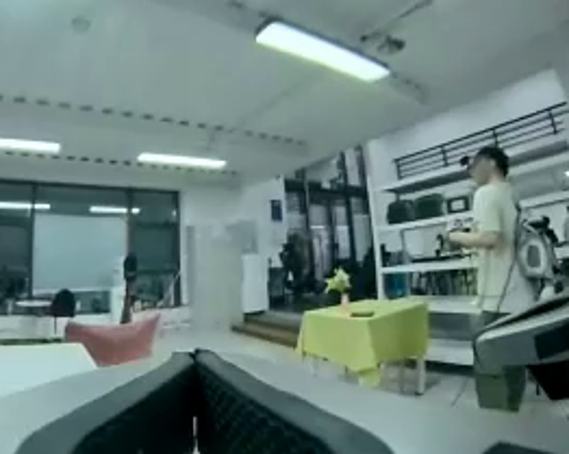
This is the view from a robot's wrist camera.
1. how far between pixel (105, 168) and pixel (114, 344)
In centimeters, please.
373 cm.
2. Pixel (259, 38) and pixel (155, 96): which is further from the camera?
Pixel (155, 96).
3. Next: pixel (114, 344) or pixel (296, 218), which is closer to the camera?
Pixel (114, 344).
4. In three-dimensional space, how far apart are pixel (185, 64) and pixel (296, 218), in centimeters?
350 cm.
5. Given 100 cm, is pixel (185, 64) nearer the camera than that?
No.
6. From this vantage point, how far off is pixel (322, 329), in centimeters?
244 cm.
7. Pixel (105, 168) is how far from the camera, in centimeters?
454 cm.
